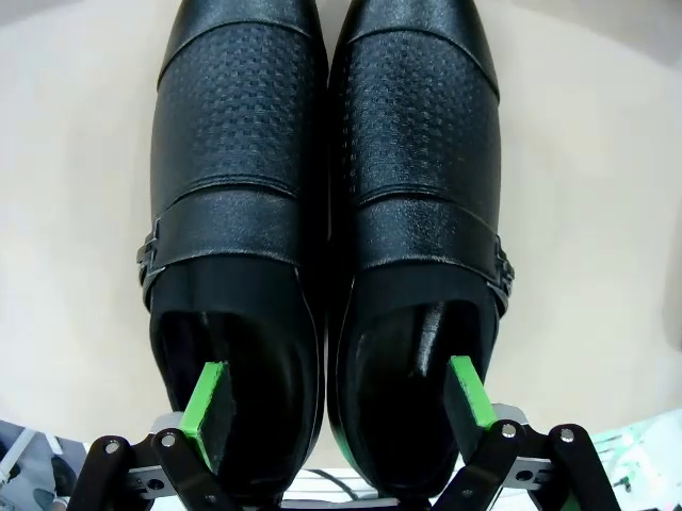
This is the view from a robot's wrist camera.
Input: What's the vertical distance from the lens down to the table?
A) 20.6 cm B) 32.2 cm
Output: A
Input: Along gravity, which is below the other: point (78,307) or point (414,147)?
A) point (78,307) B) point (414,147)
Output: A
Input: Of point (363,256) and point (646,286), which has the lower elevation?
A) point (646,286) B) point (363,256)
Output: A
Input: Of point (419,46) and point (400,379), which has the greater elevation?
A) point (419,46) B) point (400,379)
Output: B
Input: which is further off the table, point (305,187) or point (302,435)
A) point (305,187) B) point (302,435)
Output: B
